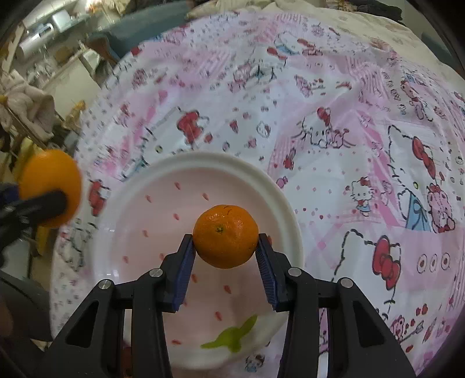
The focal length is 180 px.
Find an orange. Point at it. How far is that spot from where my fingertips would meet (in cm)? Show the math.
Where the fingertips would meet: pixel (227, 243), depth ≈ 12.9 cm
Orange: pixel (225, 235), depth ≈ 10.1 cm
Forward = object depth − fingertip depth = 10.1 − 12.9 = -2.8 cm
Right of the fingertips ≈ -0.1 cm
Down from the fingertips ≈ -1.3 cm
Straight-line distance = √(forward² + right² + down²) = √((-2.8)² + (-0.1)² + (-1.3)²) = 3.1 cm
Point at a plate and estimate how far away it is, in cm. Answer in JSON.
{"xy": [144, 223], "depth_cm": 17.7}
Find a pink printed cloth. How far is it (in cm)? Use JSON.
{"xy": [359, 133], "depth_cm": 15.6}
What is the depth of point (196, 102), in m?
0.237
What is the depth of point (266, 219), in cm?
14.3
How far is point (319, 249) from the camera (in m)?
0.124
